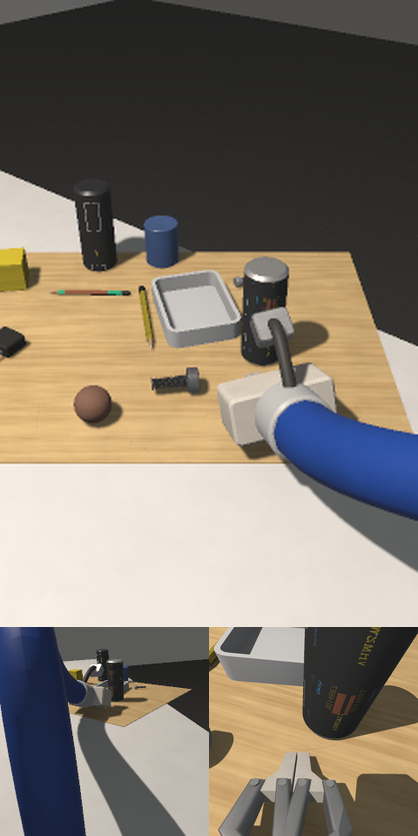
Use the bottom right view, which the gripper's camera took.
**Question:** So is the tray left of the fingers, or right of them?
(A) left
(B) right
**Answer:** A

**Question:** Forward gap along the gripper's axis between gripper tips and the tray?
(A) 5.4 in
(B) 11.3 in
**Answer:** A

